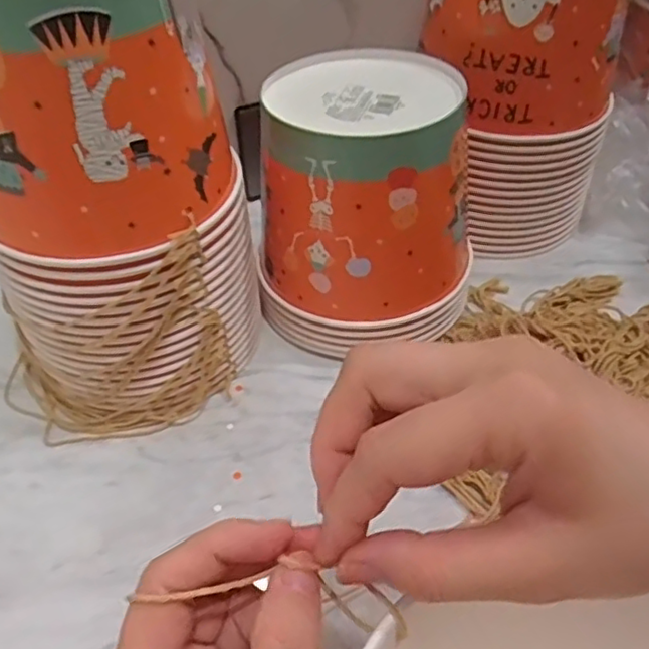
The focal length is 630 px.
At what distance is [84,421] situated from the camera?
16.76 inches

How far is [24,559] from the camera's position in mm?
362

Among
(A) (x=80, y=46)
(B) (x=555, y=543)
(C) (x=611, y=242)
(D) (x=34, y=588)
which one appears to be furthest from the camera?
(C) (x=611, y=242)

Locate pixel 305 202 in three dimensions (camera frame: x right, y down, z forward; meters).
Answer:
(-0.012, -0.076, 0.393)

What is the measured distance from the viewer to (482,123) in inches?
18.56

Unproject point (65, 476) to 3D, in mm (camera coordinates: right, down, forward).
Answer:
(-164, 97, 401)

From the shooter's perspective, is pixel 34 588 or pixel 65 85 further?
pixel 34 588

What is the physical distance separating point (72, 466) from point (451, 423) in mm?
310

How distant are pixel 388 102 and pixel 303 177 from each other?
0.258 feet

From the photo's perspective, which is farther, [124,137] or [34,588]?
[34,588]

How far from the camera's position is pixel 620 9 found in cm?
43.2

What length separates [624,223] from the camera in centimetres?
55.1

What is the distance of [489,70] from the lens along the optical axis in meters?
0.447

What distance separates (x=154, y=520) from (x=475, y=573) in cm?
24.5

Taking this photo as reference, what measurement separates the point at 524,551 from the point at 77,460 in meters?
0.316

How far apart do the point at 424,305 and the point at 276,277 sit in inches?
4.21

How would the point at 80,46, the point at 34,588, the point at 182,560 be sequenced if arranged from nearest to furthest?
the point at 182,560 < the point at 80,46 < the point at 34,588

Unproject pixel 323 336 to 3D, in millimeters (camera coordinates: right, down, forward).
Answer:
(0, 8, 452)

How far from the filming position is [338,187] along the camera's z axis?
0.379 meters

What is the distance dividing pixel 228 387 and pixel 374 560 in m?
0.265

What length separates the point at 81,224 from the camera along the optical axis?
0.326m

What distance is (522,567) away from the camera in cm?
18.1

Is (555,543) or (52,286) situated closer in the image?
(555,543)
